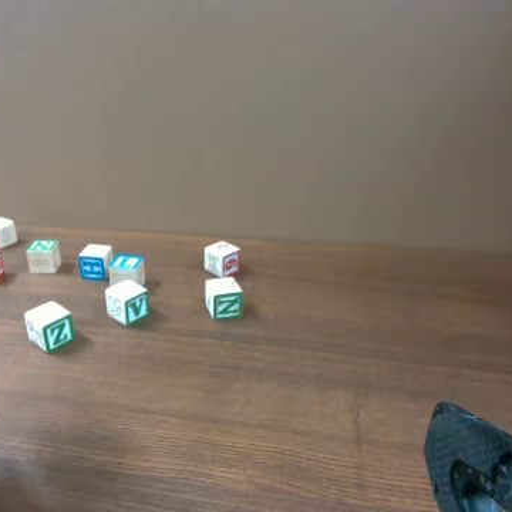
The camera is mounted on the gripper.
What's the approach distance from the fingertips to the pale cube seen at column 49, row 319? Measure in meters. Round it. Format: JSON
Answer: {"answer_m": 0.27}
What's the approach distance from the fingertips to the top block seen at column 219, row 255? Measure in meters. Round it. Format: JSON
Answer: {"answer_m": 0.41}
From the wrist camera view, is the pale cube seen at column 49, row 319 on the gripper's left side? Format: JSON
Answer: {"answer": true}
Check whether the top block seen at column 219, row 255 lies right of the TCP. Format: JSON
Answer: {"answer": true}
